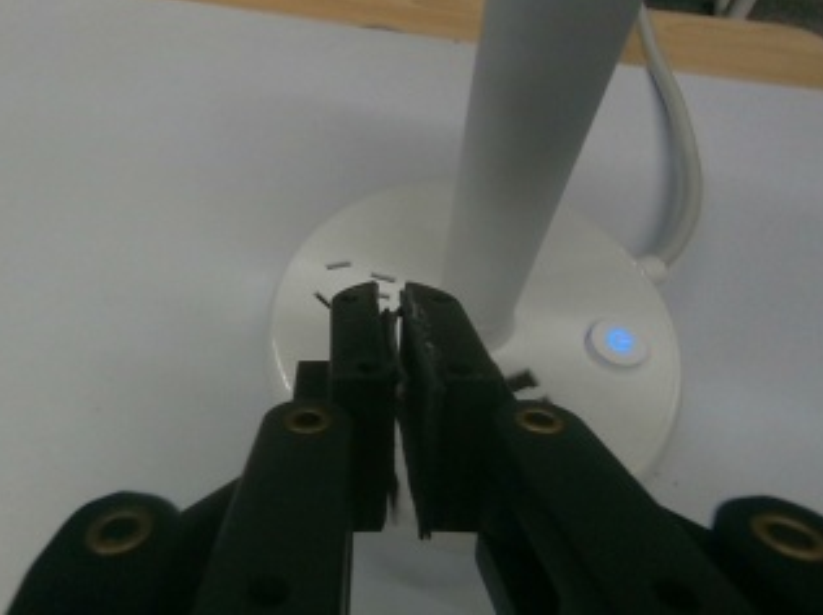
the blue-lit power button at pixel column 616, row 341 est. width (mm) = 17
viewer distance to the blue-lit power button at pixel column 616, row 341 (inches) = 6.1
